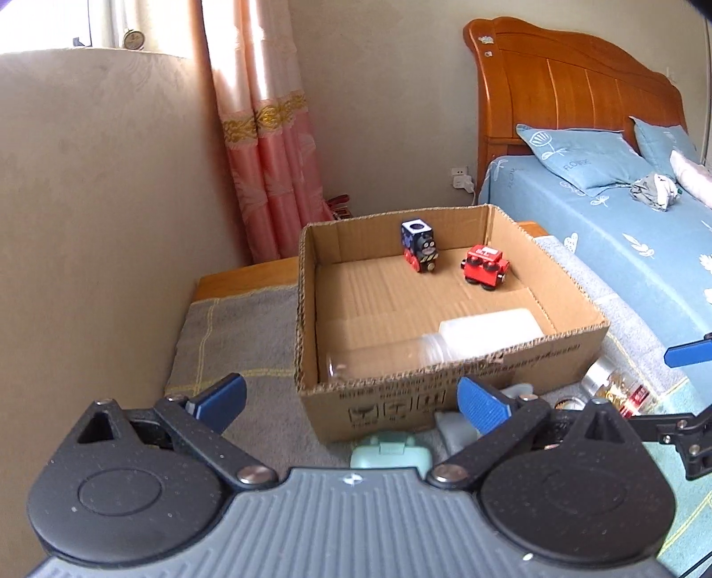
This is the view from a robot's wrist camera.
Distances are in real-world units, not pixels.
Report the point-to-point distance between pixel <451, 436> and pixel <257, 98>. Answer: 643 millimeters
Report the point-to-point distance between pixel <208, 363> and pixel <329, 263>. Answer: 194 millimeters
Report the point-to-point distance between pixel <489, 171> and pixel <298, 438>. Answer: 1280 millimeters
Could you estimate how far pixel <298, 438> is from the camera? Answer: 251 millimeters
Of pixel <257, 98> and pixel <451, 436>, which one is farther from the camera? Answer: Pixel <257, 98>
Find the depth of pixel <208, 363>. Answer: 325 millimeters
